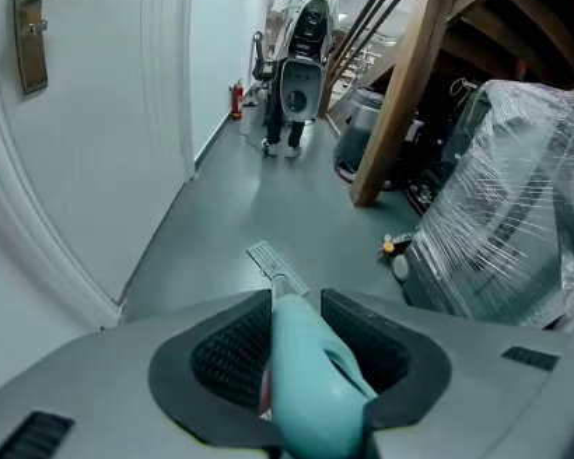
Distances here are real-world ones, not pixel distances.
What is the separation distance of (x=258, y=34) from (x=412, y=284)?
183.01 inches

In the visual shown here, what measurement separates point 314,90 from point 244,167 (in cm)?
93.1

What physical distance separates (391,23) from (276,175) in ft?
16.251

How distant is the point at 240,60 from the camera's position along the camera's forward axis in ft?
7.924

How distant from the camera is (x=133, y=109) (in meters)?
0.719

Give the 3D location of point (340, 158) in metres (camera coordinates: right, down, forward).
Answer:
(0.526, -0.679, 1.926)

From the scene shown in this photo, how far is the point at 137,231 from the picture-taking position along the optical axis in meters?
0.984

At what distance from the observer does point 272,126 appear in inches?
73.86

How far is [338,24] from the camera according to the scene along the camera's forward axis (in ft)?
4.163

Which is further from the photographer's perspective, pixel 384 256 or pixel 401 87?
pixel 384 256

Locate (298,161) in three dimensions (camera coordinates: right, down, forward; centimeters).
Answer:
(12.1, -69.5, 208.2)

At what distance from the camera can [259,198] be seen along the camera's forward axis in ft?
5.216

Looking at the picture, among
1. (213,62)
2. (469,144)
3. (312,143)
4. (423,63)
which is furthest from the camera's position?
(312,143)

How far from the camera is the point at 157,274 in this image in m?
1.033

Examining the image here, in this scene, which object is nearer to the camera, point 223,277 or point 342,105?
point 223,277

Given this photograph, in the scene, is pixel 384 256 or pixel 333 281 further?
pixel 384 256

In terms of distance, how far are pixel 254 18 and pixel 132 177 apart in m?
3.587

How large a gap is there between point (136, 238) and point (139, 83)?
754 mm

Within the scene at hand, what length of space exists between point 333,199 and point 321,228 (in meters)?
0.381

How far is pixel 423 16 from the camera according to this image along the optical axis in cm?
66.0

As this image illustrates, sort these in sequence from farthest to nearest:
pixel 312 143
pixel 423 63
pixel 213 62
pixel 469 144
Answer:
pixel 312 143, pixel 213 62, pixel 423 63, pixel 469 144

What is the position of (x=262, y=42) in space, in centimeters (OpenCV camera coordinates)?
(-52.8, -363.0, 314.7)

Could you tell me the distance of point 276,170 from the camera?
1.910 metres
